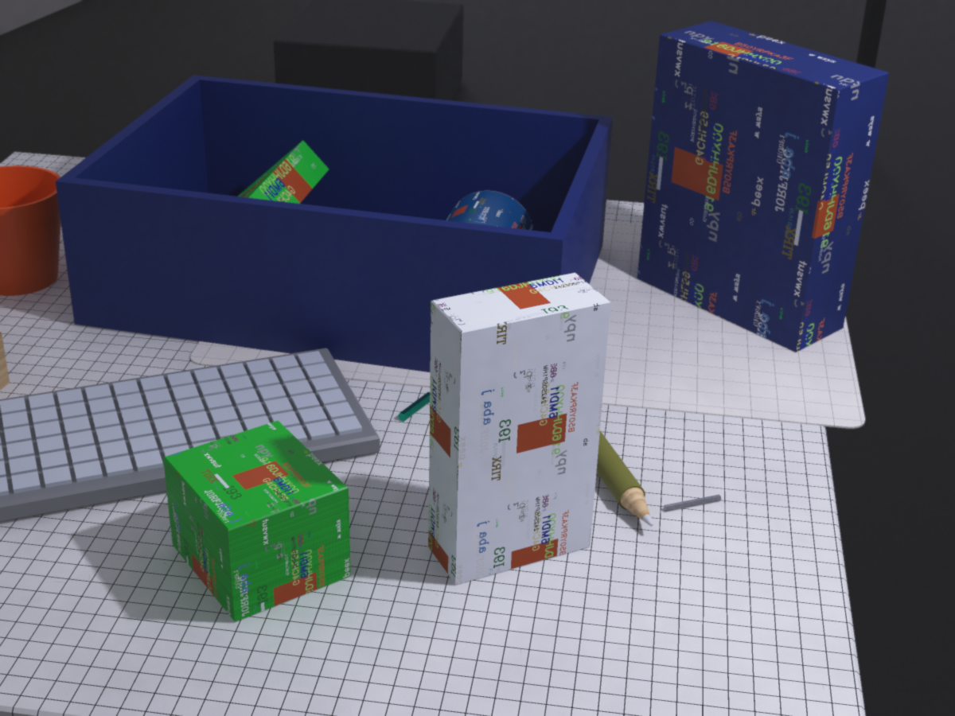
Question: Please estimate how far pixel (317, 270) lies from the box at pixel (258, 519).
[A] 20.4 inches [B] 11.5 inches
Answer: [B]

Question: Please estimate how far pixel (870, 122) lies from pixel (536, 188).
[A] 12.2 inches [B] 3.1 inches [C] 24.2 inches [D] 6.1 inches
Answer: [A]

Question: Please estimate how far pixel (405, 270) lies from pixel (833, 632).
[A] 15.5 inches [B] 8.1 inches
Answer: [A]

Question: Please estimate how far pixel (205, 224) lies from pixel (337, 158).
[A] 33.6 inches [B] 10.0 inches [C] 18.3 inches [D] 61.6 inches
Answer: [B]

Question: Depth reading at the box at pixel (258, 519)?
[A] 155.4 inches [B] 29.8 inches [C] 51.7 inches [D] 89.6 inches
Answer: [B]

